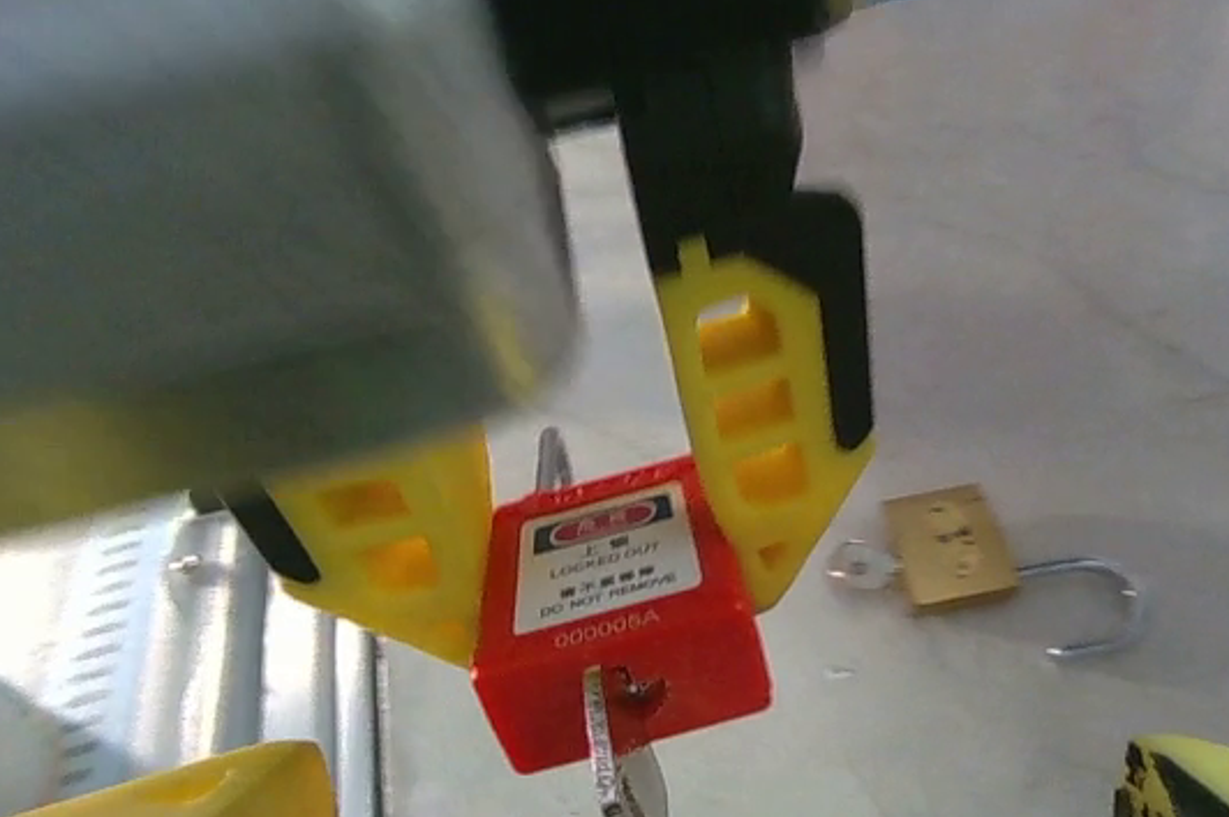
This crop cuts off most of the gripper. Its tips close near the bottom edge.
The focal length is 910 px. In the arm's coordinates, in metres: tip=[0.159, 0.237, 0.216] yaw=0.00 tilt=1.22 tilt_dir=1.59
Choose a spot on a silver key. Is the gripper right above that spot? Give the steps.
Silver key: at (629, 778)
Where the gripper would land: (722, 788)
Gap right in the picture ≈ -0.013 m
Gap up in the picture ≈ 0.011 m
Picture right, in the arm's axes = (cos(yaw), sin(yaw)) = (cos(0.00), sin(0.00)) = (1.000, 0.000)
Picture up, in the arm's axes = (-sin(yaw), cos(yaw)) = (0.000, 1.000)
Move = gap right × picture right + gap up × picture up = -0.013 × (1.000, 0.000) + 0.011 × (0.000, 1.000) = (-0.013, 0.011) m
New position = tip + move = (0.159, 0.237) + (-0.013, 0.011) = (0.146, 0.248) m
Distance to move = √((-0.013)² + 0.011²) = 0.017 m
Lined up (within 0.02 m)? 0.017 < 0.02, so yes
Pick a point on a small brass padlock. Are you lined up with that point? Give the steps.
Small brass padlock: at (948, 545)
Where the gripper would land: (722, 788)
Gap right in the picture ≈ 0.073 m
Gap up in the picture ≈ 0.166 m
Picture right, in the arm's axes = (cos(yaw), sin(yaw)) = (cos(0.00), sin(0.00)) = (1.000, 0.000)
Picture up, in the arm's axes = (-sin(yaw), cos(yaw)) = (0.000, 1.000)
Move = gap right × picture right + gap up × picture up = 0.073 × (1.000, 0.000) + 0.166 × (0.000, 1.000) = (0.073, 0.166) m
New position = tip + move = (0.159, 0.237) + (0.073, 0.166) = (0.232, 0.403) m
Distance to move = √(0.073² + 0.166²) = 0.181 m
Lined up (within 0.02 m)? 0.181 ≥ 0.02, so no
